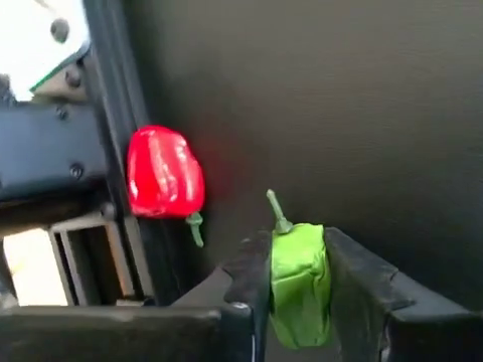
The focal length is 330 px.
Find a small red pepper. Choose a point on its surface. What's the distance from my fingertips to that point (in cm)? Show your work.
Where the fingertips would meet: at (286, 241), depth ≈ 11.0 cm
Small red pepper: at (165, 171), depth ≈ 13.0 cm
Forward = object depth - fingertip depth = 13.0 - 11.0 = 2.0 cm
Right of the fingertips ≈ -4.7 cm
Down from the fingertips ≈ -2.4 cm
Straight-line distance = √(forward² + right² + down²) = √(2.0² + (-4.7)² + (-2.4)²) = 5.6 cm
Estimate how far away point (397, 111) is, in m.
0.10
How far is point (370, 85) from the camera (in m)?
0.10
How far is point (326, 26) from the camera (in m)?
0.10
